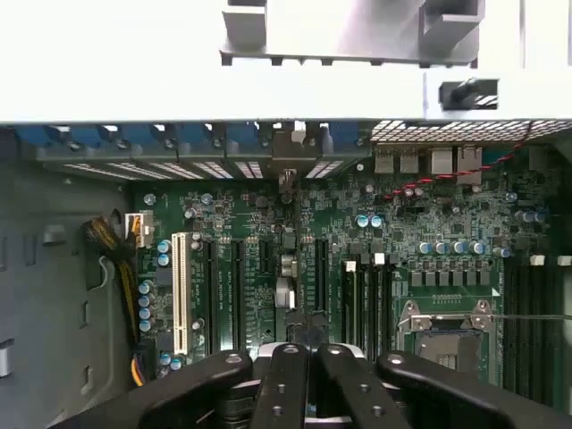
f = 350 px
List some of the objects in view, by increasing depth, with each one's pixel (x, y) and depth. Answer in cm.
- white expansion slot: [180, 241], 24.6 cm
- blue capacitor: [143, 301], 25.1 cm
- green motherboard: [358, 256], 25.1 cm
- blue capacitor: [144, 314], 25.2 cm
- blue capacitor: [145, 287], 25.2 cm
- blue capacitor: [144, 325], 25.2 cm
- black memory slot: [321, 246], 25.2 cm
- blue capacitor: [163, 260], 25.2 cm
- blue capacitor: [164, 247], 25.3 cm
- blue capacitor: [164, 359], 25.3 cm
- blue capacitor: [175, 364], 25.4 cm
- blue capacitor: [362, 221], 25.5 cm
- black memory slot: [374, 272], 25.6 cm
- blue capacitor: [375, 221], 25.6 cm
- blue capacitor: [424, 248], 25.6 cm
- blue capacitor: [458, 247], 25.6 cm
- black memory slot: [238, 247], 25.7 cm
- black memory slot: [212, 343], 25.8 cm
- blue capacitor: [476, 248], 25.8 cm
- black memory slot: [385, 297], 25.9 cm

